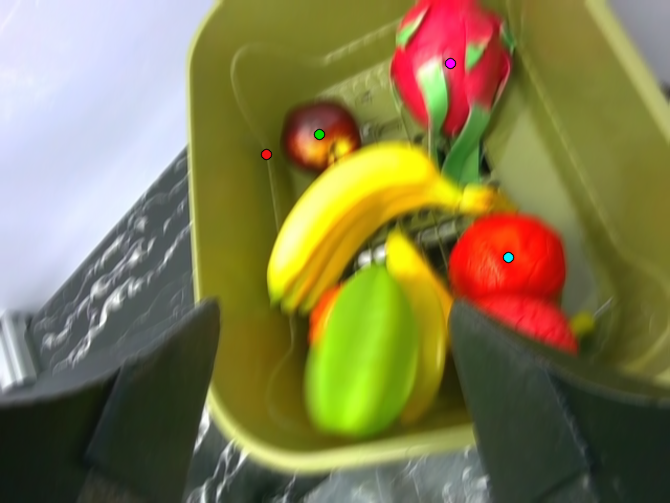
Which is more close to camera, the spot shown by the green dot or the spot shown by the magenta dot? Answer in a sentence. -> Between the spot shown by the green dot and the spot shown by the magenta dot, the lens is nearest to the spot shown by the magenta dot.
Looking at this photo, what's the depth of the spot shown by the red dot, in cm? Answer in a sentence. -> The z-distance from the camera to the spot shown by the red dot is 41.6 cm.
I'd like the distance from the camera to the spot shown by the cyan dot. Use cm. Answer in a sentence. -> The spot shown by the cyan dot is at a depth of 26.9 cm.
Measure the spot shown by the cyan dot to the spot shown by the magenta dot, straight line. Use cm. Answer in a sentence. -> distance from the spot shown by the cyan dot to the spot shown by the magenta dot is roughly 15.5 cm
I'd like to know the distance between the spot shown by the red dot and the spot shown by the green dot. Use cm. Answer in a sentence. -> The Euclidean distance from the spot shown by the red dot to the spot shown by the green dot measures 7.5 cm.
